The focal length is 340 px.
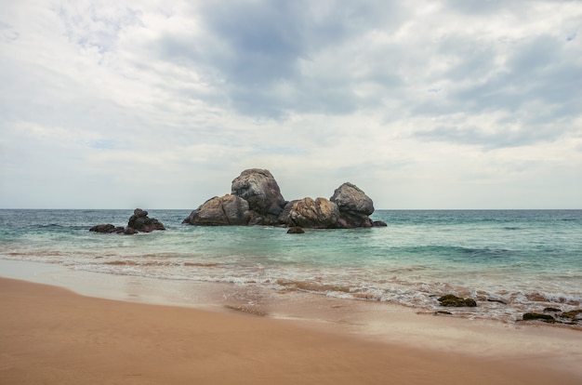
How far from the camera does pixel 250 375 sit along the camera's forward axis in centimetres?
412

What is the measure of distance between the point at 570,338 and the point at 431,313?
2.40m

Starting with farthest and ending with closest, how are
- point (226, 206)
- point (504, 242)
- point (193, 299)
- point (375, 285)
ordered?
1. point (226, 206)
2. point (504, 242)
3. point (375, 285)
4. point (193, 299)

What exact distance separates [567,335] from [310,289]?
20.0 ft

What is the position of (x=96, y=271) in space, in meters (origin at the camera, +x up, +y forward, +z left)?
(-3.06, 13.41, 7.58)

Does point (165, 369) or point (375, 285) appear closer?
point (165, 369)

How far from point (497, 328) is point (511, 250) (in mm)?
16012

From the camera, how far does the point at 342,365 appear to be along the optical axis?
4492mm

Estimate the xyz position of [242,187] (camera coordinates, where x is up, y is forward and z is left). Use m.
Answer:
(0.71, 47.91, 6.78)

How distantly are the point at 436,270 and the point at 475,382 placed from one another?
10418 mm

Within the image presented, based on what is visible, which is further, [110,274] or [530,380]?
[110,274]

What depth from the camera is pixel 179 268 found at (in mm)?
14414

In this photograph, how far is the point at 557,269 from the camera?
45.1 ft

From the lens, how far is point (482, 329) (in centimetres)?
648

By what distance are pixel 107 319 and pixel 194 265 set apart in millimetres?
8813

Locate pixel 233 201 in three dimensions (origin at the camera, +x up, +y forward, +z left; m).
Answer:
(-1.19, 46.28, 7.67)

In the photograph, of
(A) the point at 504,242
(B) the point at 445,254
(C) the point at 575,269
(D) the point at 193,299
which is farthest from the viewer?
(A) the point at 504,242

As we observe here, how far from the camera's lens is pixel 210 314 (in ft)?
23.4

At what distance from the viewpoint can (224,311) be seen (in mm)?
7504

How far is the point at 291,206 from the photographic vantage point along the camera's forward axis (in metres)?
45.8

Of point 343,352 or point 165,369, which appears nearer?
point 165,369

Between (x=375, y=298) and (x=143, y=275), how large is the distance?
27.3 ft

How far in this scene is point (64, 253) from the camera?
19172mm
